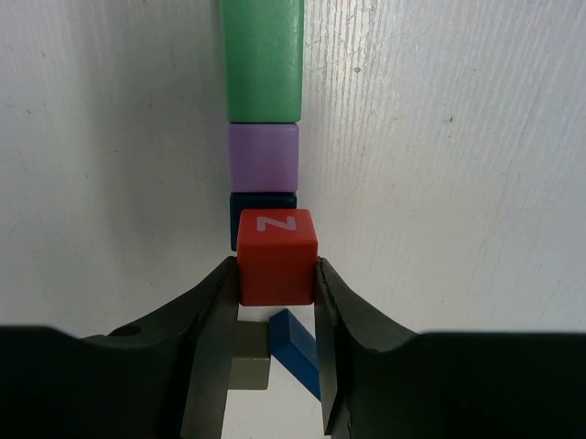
Prompt: With respect to the picture, does the red block near (x=277, y=240) head down or up to reach the longer green block near (x=263, y=29)?
Response: up

Prompt: Looking at this image, is the purple cube near (x=263, y=150) narrow enough for a gripper whose fingers open to 50 mm?
Response: yes

Prompt: If the robot picked up the purple cube near (x=263, y=150), which way would it have to carry it in the image to reach the longer green block near (x=263, y=29), down or up?
Response: up

